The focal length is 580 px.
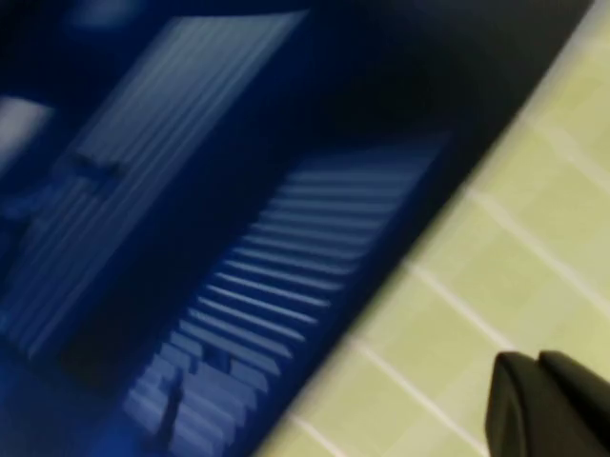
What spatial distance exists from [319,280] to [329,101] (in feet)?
0.260

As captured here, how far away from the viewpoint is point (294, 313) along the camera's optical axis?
251mm

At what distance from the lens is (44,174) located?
24.6 centimetres

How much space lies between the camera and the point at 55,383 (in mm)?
242

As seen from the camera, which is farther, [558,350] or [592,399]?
[558,350]

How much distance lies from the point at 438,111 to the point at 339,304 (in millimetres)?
96

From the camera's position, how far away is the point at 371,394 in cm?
25.3

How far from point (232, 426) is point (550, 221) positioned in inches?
6.54

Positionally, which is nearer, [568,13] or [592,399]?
[592,399]

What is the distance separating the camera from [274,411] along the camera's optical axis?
24.9cm

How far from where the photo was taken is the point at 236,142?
0.252 m

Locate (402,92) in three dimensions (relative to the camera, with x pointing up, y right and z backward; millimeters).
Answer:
(66, 44, -258)

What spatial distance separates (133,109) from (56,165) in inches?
1.57

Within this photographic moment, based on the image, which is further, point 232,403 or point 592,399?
point 232,403

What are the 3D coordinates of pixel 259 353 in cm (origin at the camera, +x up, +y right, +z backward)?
(-4.9, -1.9, -24.9)

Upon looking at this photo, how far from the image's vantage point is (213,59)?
25.3cm

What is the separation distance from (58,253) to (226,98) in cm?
9.7

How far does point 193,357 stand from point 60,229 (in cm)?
7.7

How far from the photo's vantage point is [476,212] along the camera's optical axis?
0.846 ft

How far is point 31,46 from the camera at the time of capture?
0.248m

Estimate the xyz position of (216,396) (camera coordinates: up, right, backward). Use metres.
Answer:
(-0.066, -0.037, -0.247)
